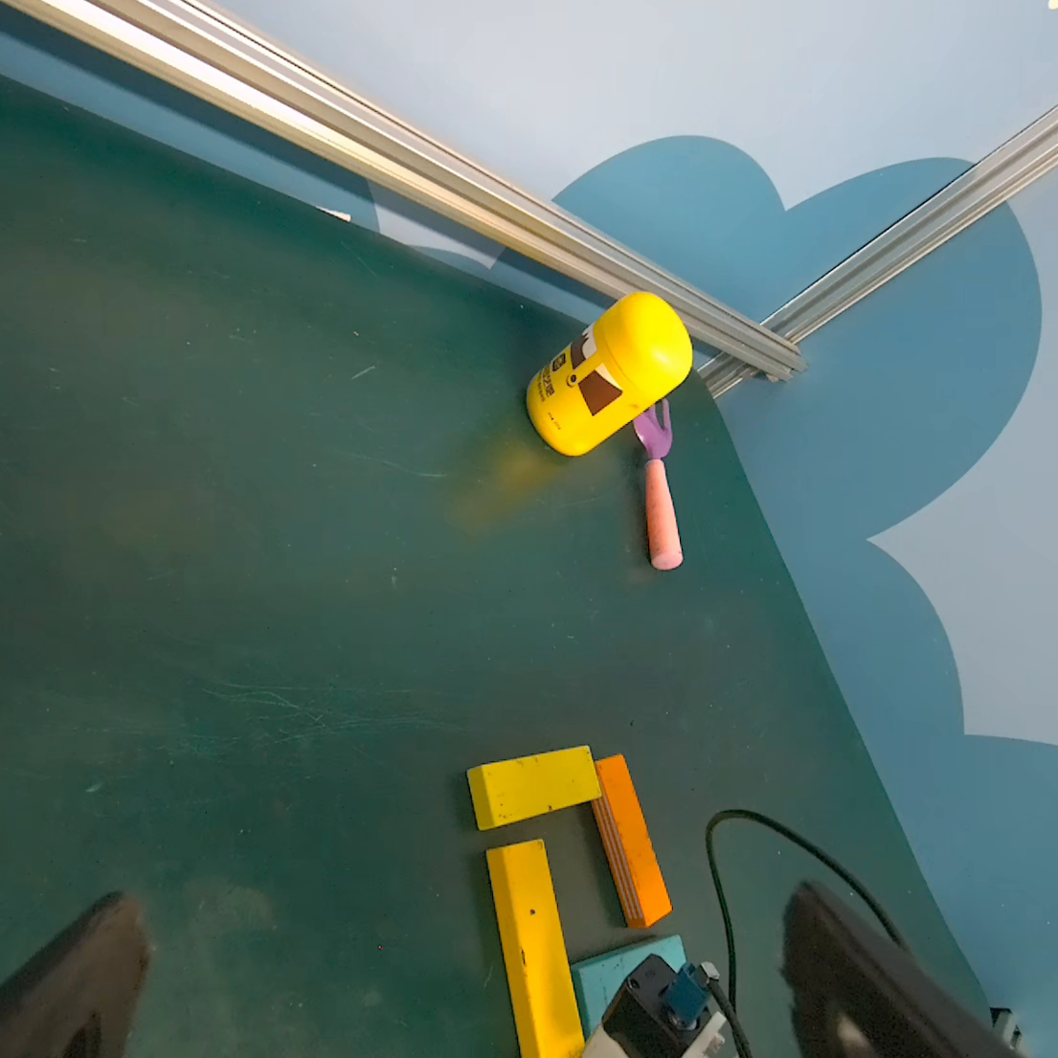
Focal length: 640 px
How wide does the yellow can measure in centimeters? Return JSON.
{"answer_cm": 6.6}
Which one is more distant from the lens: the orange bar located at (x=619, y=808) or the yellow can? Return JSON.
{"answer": "yellow can"}
